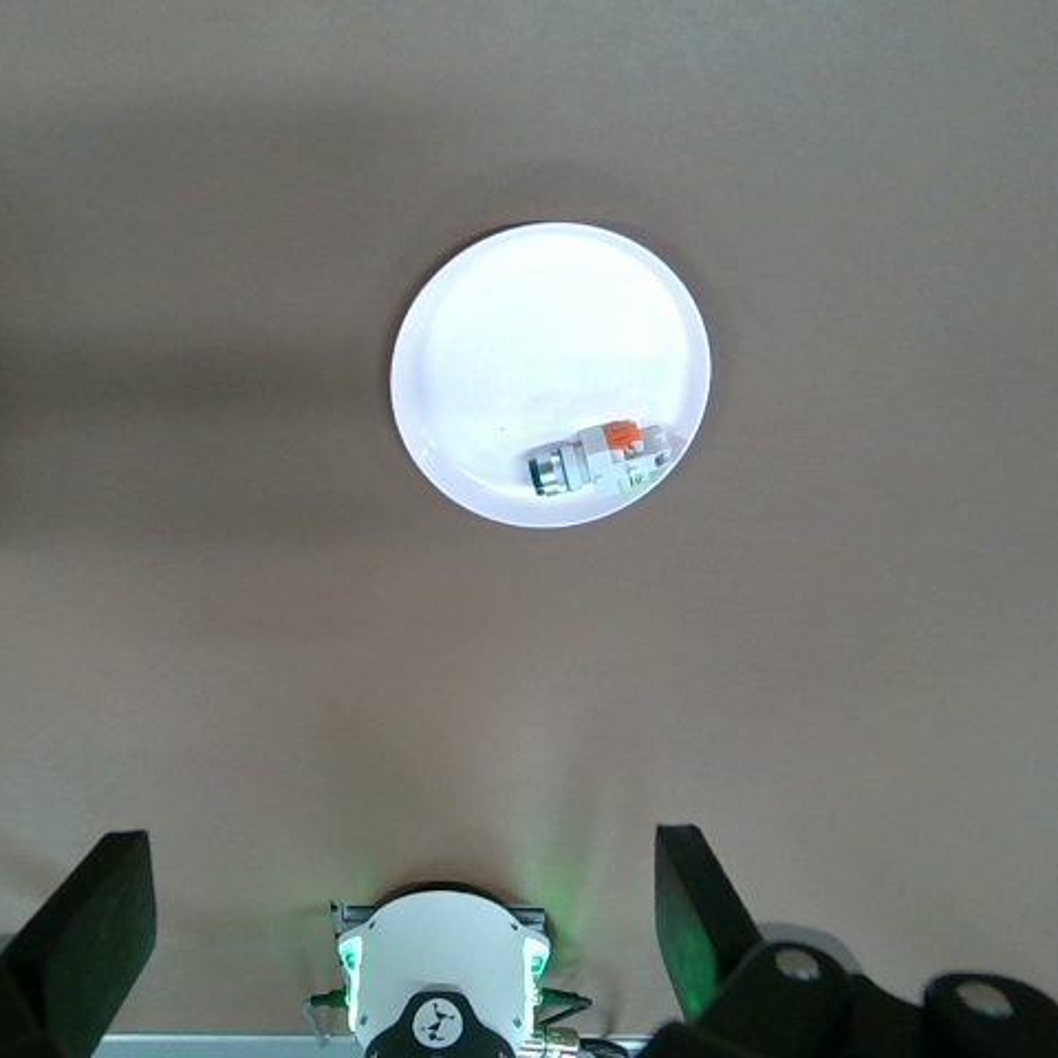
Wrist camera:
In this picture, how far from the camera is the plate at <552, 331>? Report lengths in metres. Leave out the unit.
0.498
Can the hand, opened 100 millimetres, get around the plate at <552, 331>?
No
